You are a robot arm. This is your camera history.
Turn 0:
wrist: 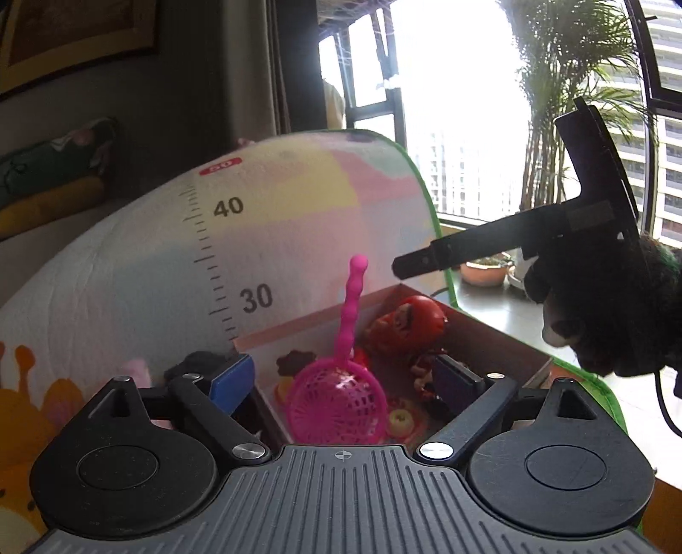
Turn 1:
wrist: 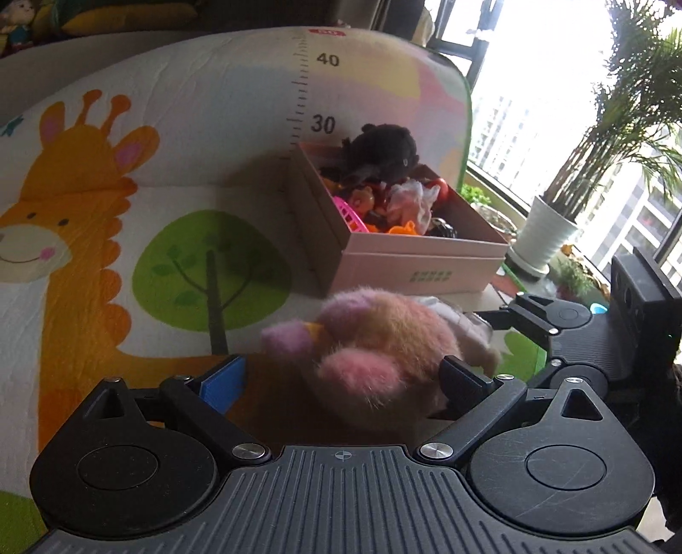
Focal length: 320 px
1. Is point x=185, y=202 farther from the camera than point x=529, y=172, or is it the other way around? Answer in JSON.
{"result": "point x=529, y=172"}
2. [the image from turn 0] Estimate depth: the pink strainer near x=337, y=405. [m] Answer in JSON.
{"result_m": 0.219}
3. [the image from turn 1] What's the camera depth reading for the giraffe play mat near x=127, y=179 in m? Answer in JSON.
{"result_m": 0.302}
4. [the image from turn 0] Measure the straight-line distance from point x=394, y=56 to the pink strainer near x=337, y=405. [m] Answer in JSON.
{"result_m": 2.798}
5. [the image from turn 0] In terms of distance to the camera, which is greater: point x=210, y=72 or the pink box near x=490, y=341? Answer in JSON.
{"result": "point x=210, y=72"}
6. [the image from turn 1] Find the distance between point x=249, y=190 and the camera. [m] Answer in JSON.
{"result_m": 0.371}
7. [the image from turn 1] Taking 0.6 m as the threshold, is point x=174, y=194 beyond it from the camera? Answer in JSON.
{"result": false}
